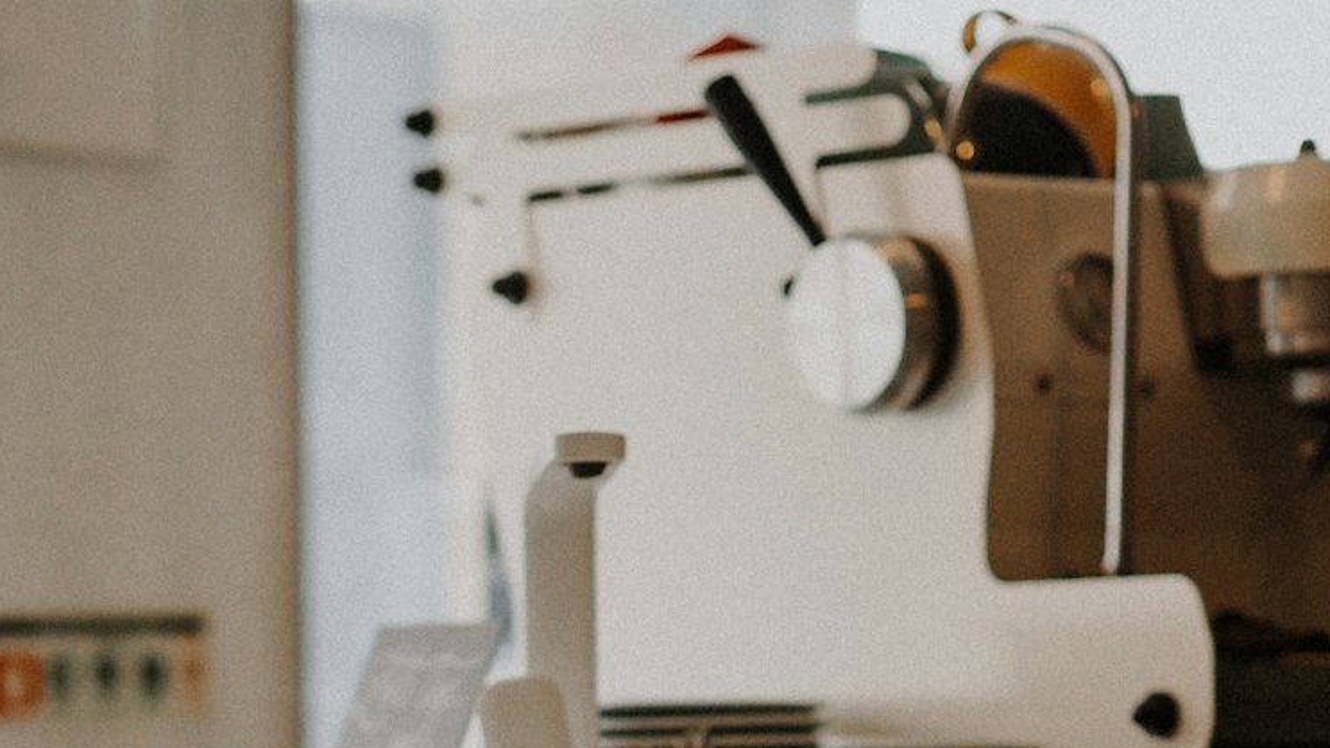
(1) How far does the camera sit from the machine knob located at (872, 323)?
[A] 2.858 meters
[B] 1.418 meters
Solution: A
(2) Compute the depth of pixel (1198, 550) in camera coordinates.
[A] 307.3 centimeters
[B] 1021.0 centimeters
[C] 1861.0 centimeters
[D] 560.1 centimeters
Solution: A
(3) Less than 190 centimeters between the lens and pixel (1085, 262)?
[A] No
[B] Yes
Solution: A
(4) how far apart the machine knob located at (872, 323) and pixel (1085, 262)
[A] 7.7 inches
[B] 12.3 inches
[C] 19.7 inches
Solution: A
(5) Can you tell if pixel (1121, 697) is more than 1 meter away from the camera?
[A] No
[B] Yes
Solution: B
